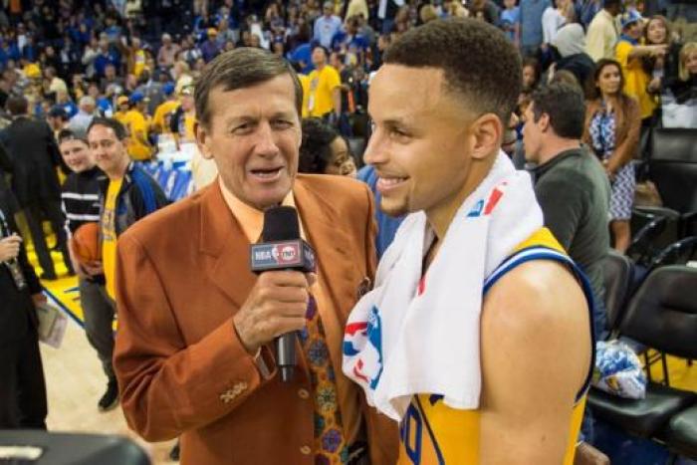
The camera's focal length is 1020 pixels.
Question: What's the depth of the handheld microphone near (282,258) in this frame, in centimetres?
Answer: It's 173.5 cm away.

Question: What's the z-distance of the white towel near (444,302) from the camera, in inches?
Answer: Close to 63.0 in.

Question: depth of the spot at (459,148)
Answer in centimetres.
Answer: Looks like 166.5 cm.

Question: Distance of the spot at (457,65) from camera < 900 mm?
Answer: No

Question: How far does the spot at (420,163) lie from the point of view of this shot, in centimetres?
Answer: About 167.2 cm from the camera.

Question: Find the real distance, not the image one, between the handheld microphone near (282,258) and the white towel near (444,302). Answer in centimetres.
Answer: roughly 30.4 cm

